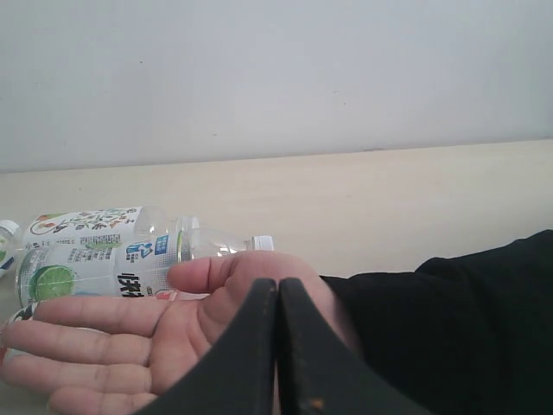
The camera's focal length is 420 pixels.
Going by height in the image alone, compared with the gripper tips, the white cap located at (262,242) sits higher.
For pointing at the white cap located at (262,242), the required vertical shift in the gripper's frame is down.
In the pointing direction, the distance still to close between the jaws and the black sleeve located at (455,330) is 2.7 inches.
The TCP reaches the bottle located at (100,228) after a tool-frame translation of 6.9 inches left, 4.5 inches down and 11.5 inches forward.
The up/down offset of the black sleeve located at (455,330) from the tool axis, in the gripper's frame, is 2.5 inches down.
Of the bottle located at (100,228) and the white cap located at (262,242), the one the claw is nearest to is the white cap.
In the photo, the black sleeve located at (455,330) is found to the right of the gripper.
